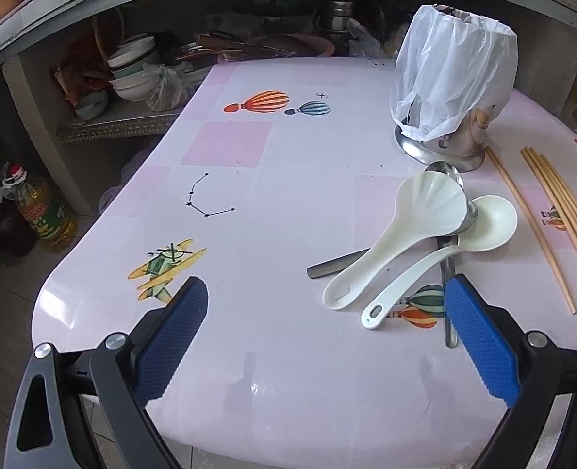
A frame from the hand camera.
Question: So how far away from us is the surface at (248, 16) in this picture in centimeters? Just the number.
Answer: 69.3

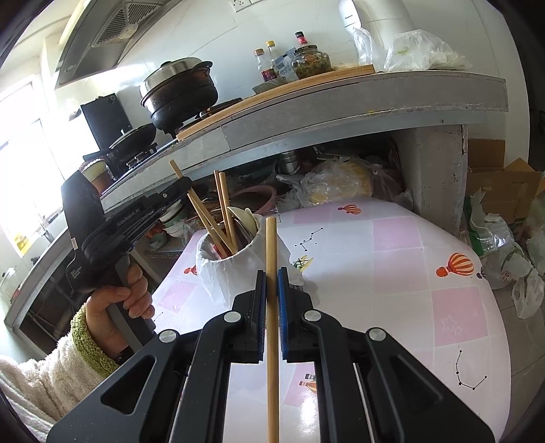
Question: So how far away from us is the surface at (154, 108) in this picture in centimeters? Just the number.
Answer: 55.9

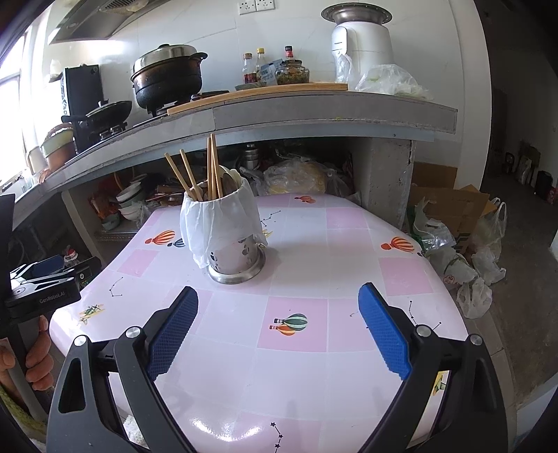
Question: So how far away from us is the surface at (297, 232) in this picture in centimeters? Just the number.
Answer: 48.6

